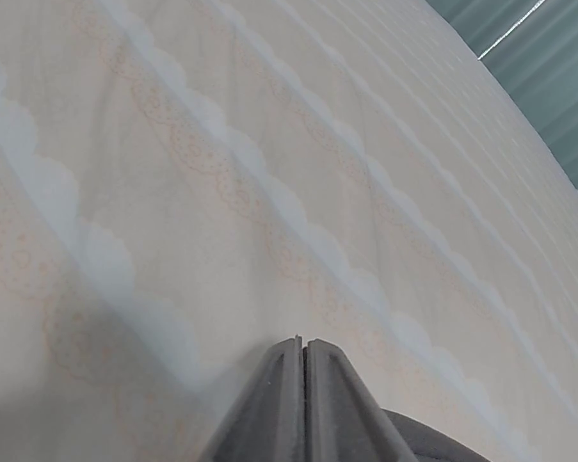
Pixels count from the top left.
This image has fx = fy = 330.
Of the spot at pixel (19, 231) and the spot at pixel (261, 279), the one nearer the lens is the spot at pixel (19, 231).
In the depth comparison of the spot at pixel (56, 246) and the spot at pixel (275, 183), the closer one is the spot at pixel (56, 246).
Comparing how far the spot at pixel (475, 242) and the spot at pixel (176, 290) are from the camera, the nearer is the spot at pixel (176, 290).
The distance from the spot at pixel (275, 183) to the spot at pixel (530, 100) is 1383 millimeters.
The estimated depth of the spot at pixel (530, 100) from the camera is 1038 millimeters.
